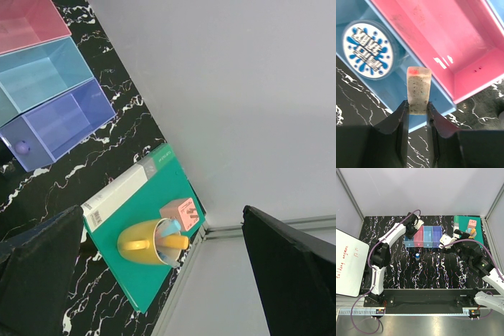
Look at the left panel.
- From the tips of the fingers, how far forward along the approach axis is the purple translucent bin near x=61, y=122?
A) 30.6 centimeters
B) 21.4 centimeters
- A
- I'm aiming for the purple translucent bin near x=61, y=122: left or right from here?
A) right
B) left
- B
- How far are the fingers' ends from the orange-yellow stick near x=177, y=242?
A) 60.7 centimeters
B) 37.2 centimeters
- B
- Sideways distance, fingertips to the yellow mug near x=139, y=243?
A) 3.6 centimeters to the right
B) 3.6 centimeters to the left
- B
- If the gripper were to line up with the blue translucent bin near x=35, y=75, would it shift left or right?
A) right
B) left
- B
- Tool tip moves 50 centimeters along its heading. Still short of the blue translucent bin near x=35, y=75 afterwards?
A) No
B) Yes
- A
